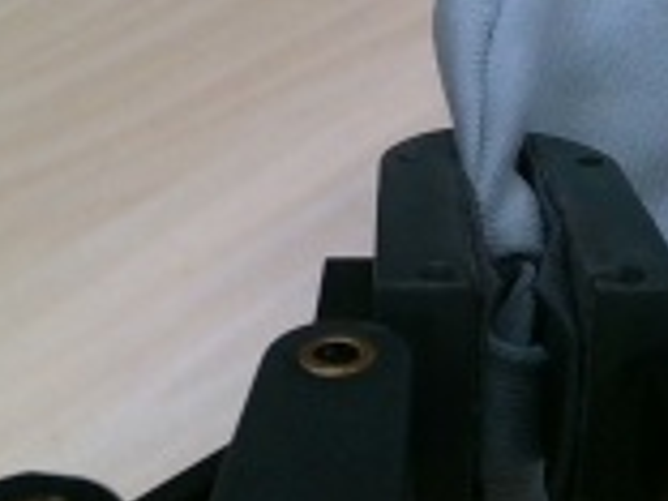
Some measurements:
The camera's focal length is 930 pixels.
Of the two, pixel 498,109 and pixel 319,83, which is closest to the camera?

Pixel 498,109.

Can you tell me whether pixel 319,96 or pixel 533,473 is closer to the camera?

Pixel 533,473.

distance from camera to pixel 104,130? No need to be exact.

Approx. 0.31 m.

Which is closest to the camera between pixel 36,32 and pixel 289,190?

Pixel 289,190.

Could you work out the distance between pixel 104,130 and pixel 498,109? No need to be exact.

Approx. 0.23 m.

